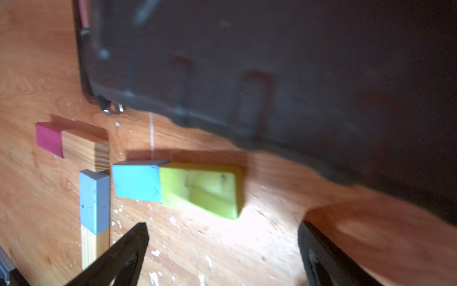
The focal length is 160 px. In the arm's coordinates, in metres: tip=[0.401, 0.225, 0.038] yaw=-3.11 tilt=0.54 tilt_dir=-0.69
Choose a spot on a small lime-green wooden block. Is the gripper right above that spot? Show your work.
Small lime-green wooden block: at (205, 187)
Where the gripper would land: (229, 224)
Error right in the picture ≈ -0.017 m
Error up in the picture ≈ 0.020 m
Picture right, in the arm's axes = (cos(yaw), sin(yaw)) = (cos(-3.11), sin(-3.11)) = (-1.000, -0.032)
Picture up, in the arm's axes = (-sin(yaw), cos(yaw)) = (0.032, -1.000)
Move = error right × picture right + error up × picture up = -0.017 × (-1.000, -0.032) + 0.020 × (0.032, -1.000) = (0.018, -0.019) m
Target = tip + move = (0.401, 0.225) + (0.018, -0.019) = (0.419, 0.206) m
Length of the move = √(0.018² + (-0.019)²) = 0.026 m
Lined up (within 0.02 m)? 0.026 ≥ 0.02, so no
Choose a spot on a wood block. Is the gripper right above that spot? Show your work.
Wood block: at (86, 149)
Where the gripper would land: (229, 224)
Error right in the picture ≈ -0.156 m
Error up in the picture ≈ 0.033 m
Picture right, in the arm's axes = (cos(yaw), sin(yaw)) = (cos(-3.11), sin(-3.11)) = (-1.000, -0.032)
Picture up, in the arm's axes = (-sin(yaw), cos(yaw)) = (0.032, -1.000)
Move = error right × picture right + error up × picture up = -0.156 × (-1.000, -0.032) + 0.033 × (0.032, -1.000) = (0.157, -0.028) m
Target = tip + move = (0.401, 0.225) + (0.157, -0.028) = (0.558, 0.197) m
Length of the move = √(0.157² + (-0.028)²) = 0.159 m
Lined up (within 0.02 m)? 0.159 ≥ 0.02, so no
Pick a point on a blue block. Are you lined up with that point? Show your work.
Blue block: at (94, 182)
Where the gripper would land: (229, 224)
Error right in the picture ≈ -0.149 m
Error up in the picture ≈ 0.002 m
Picture right, in the arm's axes = (cos(yaw), sin(yaw)) = (cos(-3.11), sin(-3.11)) = (-1.000, -0.032)
Picture up, in the arm's axes = (-sin(yaw), cos(yaw)) = (0.032, -1.000)
Move = error right × picture right + error up × picture up = -0.149 × (-1.000, -0.032) + 0.002 × (0.032, -1.000) = (0.149, 0.003) m
Target = tip + move = (0.401, 0.225) + (0.149, 0.003) = (0.550, 0.228) m
Length of the move = √(0.149² + 0.003²) = 0.149 m
Lined up (within 0.02 m)? 0.149 ≥ 0.02, so no
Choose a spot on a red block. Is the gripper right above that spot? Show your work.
Red block: at (48, 130)
Where the gripper would land: (229, 224)
Error right in the picture ≈ -0.231 m
Error up in the picture ≈ 0.048 m
Picture right, in the arm's axes = (cos(yaw), sin(yaw)) = (cos(-3.11), sin(-3.11)) = (-1.000, -0.032)
Picture up, in the arm's axes = (-sin(yaw), cos(yaw)) = (0.032, -1.000)
Move = error right × picture right + error up × picture up = -0.231 × (-1.000, -0.032) + 0.048 × (0.032, -1.000) = (0.233, -0.041) m
Target = tip + move = (0.401, 0.225) + (0.233, -0.041) = (0.634, 0.184) m
Length of the move = √(0.233² + (-0.041)²) = 0.237 m
Lined up (within 0.02 m)? 0.237 ≥ 0.02, so no
